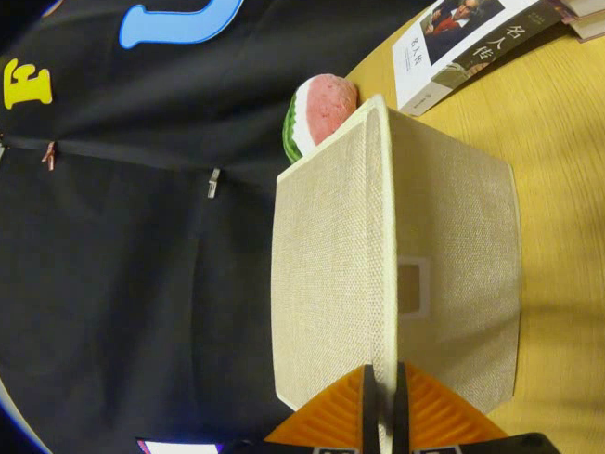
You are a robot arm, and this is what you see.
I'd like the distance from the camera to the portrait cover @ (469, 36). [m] That's 0.239 meters.
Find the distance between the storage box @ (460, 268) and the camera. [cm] 18.3 centimeters, roughly.
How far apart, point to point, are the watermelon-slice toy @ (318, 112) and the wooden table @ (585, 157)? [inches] My estimate is 16.8 inches.
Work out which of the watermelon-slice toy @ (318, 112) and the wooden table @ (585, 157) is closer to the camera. Looks like the wooden table.
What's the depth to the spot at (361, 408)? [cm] Around 9.8 centimeters.
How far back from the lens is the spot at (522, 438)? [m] I'd estimate 0.049 meters.
